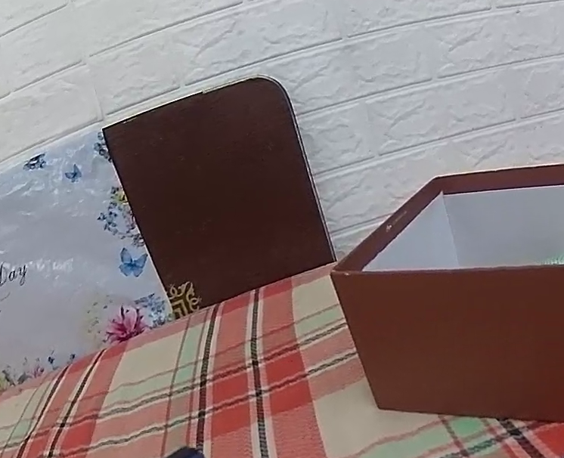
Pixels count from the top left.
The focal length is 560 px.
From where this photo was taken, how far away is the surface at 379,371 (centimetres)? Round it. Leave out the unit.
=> 34
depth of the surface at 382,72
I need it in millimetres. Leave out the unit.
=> 644
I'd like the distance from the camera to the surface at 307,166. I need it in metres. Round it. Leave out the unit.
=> 0.64
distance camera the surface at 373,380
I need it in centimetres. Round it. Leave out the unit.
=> 35
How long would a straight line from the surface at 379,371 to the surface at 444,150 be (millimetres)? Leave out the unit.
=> 400
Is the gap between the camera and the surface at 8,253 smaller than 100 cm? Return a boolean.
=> true
